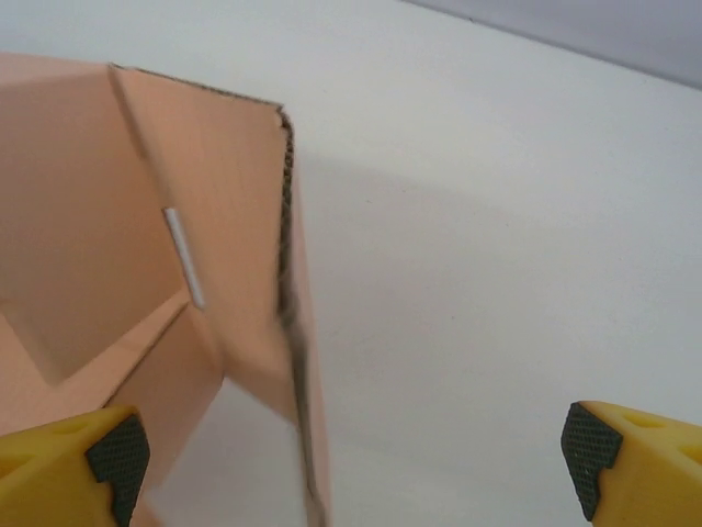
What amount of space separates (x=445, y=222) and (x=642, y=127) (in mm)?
214

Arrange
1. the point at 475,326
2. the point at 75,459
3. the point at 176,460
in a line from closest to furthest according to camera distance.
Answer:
the point at 75,459 → the point at 176,460 → the point at 475,326

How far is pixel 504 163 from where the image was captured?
1.060ft

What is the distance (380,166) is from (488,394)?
168mm

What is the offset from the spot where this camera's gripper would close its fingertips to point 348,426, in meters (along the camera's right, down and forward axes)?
(-0.004, 0.050, 0.130)

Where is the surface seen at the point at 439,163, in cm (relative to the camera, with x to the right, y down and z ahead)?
(6.3, -7.4, 31.6)

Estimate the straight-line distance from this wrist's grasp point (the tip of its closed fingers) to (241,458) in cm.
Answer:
14.3

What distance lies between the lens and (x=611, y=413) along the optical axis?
0.083 metres

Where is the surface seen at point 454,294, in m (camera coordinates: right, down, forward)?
(0.063, 0.020, 0.266)

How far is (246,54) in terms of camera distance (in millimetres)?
350

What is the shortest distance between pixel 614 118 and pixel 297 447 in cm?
36.3

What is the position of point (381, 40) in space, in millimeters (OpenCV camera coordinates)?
(25, -198, 379)

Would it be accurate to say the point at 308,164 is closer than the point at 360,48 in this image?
Yes

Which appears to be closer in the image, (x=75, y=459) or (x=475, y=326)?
(x=75, y=459)

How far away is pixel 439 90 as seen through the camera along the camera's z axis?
0.355 meters

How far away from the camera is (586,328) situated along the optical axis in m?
0.265

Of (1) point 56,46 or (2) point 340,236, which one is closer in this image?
(2) point 340,236

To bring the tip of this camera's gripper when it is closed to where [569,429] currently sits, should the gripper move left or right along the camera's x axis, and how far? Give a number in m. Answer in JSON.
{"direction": "right", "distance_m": 0.046}

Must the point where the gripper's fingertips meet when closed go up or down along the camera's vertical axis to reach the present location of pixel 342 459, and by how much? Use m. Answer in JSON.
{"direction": "down", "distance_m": 0.064}

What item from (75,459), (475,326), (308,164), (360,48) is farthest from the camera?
(360,48)

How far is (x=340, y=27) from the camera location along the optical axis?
0.381 m

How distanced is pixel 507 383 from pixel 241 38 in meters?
0.335

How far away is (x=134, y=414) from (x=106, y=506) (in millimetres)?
17

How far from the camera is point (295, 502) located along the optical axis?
0.204 m

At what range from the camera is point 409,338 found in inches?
9.83

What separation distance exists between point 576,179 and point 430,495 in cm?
24.8

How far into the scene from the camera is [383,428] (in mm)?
225
